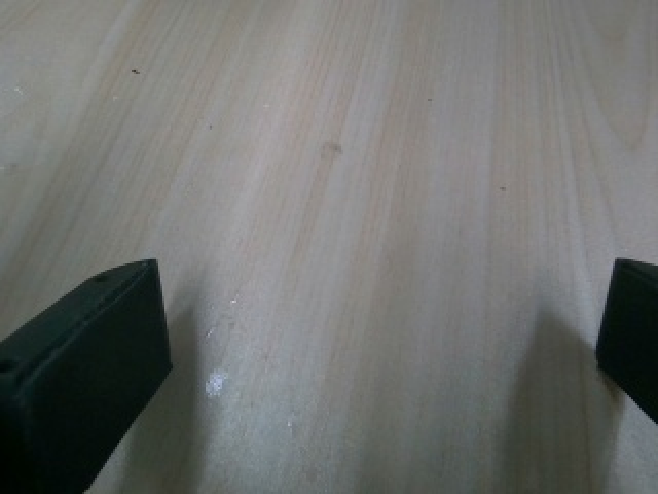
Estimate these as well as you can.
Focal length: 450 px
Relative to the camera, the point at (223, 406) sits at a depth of 9.2 cm.
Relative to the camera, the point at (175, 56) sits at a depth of 13.9 cm.
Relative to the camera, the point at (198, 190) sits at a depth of 11.6 cm.
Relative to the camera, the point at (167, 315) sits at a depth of 10.1 cm.
